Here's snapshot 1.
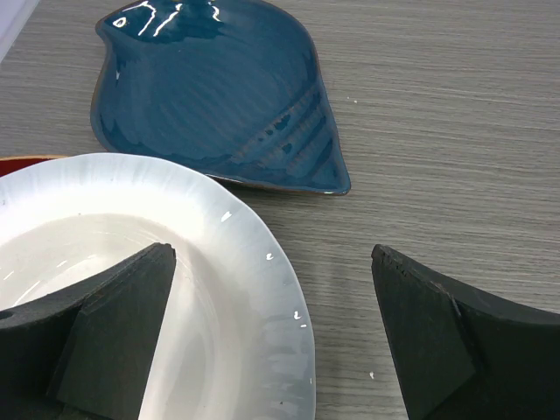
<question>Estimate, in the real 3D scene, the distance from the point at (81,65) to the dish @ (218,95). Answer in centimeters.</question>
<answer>12.3cm</answer>
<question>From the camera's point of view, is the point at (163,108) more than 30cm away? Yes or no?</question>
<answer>No</answer>
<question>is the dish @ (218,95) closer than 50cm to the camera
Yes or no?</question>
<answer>Yes</answer>
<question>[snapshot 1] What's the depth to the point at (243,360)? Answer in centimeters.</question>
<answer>15.3cm</answer>
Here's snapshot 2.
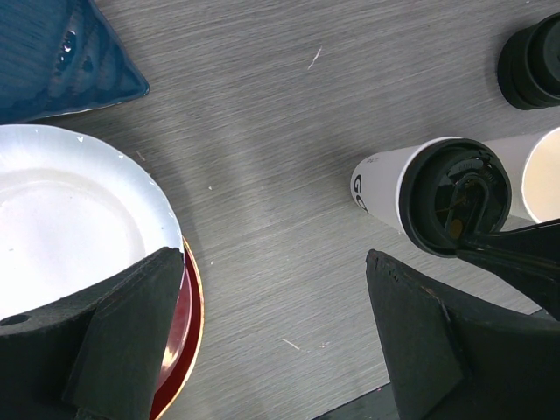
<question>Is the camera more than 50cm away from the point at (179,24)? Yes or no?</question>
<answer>No</answer>
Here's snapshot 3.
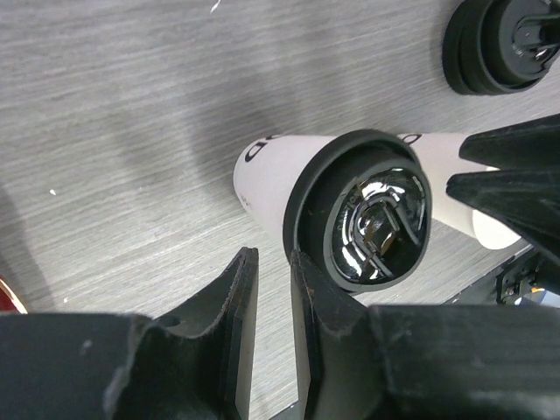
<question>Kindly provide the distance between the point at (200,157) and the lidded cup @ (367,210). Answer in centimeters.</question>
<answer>12.9cm</answer>
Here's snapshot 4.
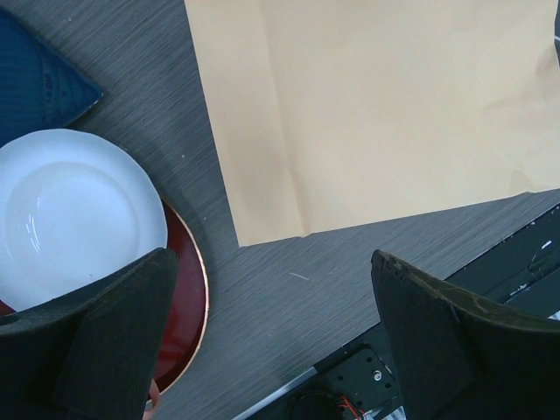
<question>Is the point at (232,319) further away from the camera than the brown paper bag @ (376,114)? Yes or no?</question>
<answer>Yes</answer>
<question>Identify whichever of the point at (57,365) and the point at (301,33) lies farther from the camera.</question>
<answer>The point at (301,33)</answer>
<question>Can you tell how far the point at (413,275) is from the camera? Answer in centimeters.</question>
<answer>10.7cm</answer>
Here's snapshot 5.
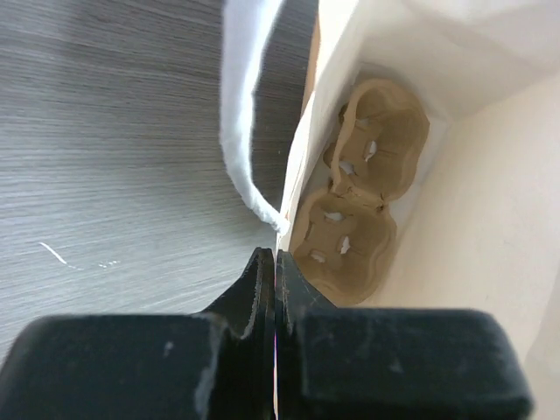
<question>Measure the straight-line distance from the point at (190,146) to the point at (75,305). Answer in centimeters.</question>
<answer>14.7cm</answer>
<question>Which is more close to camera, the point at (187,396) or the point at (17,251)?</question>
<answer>The point at (187,396)</answer>
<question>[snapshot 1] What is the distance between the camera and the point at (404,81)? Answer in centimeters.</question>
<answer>26.9cm</answer>
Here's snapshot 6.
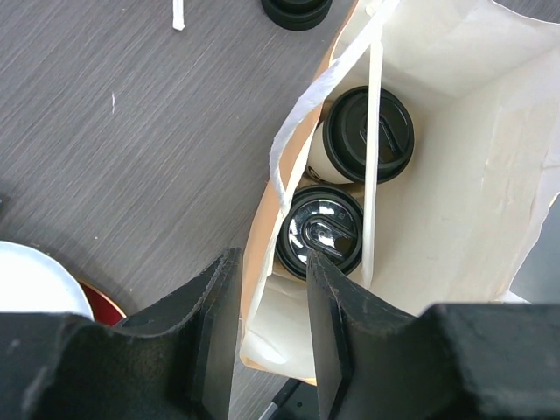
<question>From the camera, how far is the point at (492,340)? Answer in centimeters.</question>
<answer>3.3cm</answer>
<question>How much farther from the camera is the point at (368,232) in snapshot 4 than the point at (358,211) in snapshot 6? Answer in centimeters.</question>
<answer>8.0cm</answer>
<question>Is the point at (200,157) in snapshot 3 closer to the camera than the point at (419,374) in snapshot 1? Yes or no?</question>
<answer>No</answer>
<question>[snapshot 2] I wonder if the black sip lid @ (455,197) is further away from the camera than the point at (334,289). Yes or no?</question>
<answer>No</answer>
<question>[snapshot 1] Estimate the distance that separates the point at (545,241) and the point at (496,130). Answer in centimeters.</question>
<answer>8.7cm</answer>
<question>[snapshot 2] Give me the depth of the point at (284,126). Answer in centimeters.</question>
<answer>33.1cm</answer>
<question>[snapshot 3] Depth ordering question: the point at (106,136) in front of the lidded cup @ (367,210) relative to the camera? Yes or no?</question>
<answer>No</answer>
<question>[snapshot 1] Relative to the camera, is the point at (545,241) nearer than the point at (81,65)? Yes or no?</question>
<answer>Yes</answer>
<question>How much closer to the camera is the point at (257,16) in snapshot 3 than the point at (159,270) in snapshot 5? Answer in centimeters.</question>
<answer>6.5cm</answer>
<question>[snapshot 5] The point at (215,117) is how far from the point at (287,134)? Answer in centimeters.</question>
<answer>8.5cm</answer>
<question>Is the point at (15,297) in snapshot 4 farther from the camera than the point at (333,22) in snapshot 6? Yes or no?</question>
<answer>No</answer>
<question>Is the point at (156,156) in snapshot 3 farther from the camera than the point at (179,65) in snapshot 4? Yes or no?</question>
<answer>No</answer>
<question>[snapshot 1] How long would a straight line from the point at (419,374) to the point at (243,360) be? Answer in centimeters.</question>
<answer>7.8cm</answer>
